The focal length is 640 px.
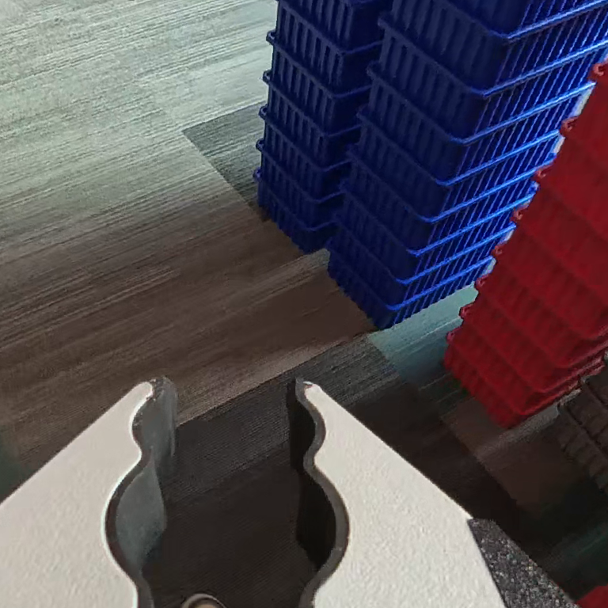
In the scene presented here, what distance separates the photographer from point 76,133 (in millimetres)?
2089

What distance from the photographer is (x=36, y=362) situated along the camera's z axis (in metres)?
1.509

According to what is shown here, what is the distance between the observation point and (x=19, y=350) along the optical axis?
152.7 centimetres

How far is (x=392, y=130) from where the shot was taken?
1458 millimetres

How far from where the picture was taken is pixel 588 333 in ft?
4.296

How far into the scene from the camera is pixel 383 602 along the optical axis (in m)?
0.076

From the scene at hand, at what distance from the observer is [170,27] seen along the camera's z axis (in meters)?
2.529

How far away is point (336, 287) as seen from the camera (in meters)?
1.823
